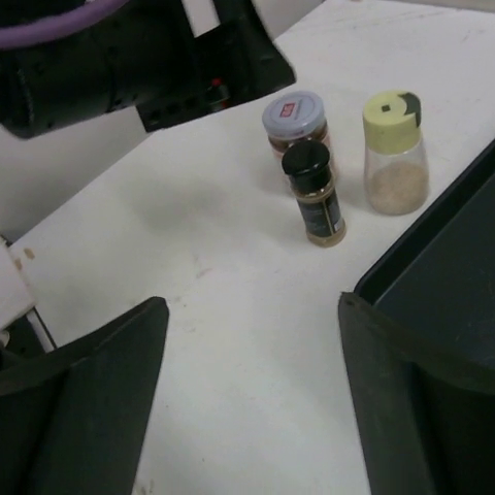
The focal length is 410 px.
Prompt: Okay, and how long is the bottle located at (395, 157)?
Response: About 11.5 cm.

Prompt: For a two-finger grasp, how wide is the bottle located at (395, 157)?
Response: About 5.0 cm.

Prompt: What's the distance from my viewpoint to the black tray located at (489, 273)?
Response: About 34.0 cm.

Prompt: what is distance of the jar located at (295, 118) to the camera
Response: About 38.7 cm.

Prompt: What's the depth to the bottle located at (395, 157)?
Response: About 35.0 cm.

